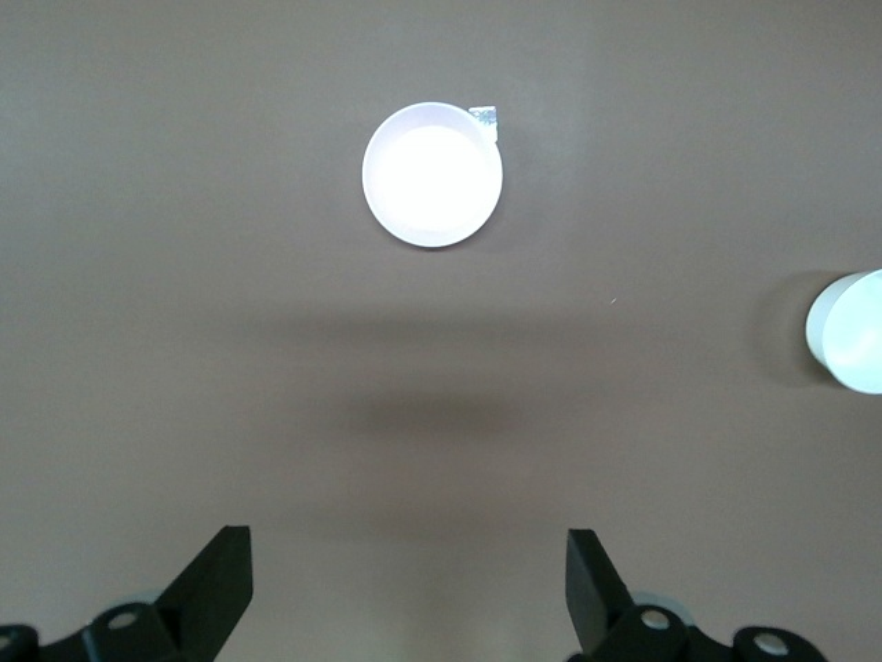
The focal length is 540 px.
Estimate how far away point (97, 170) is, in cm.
48.8
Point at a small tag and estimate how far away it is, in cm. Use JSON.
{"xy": [483, 120], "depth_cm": 47.7}
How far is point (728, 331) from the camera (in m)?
0.523
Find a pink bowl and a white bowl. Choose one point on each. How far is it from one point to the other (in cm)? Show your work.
Pink bowl: pixel (430, 175), depth ≈ 48.7 cm
White bowl: pixel (848, 333), depth ≈ 51.5 cm
Gap across the image ≈ 43.0 cm
Depth gap = 51.5 - 48.7 = 2.8 cm
Distance = √(gap across the image² + depth gap²) = √(43.0² + 2.8²) = 43.1 cm
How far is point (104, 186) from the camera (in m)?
0.492
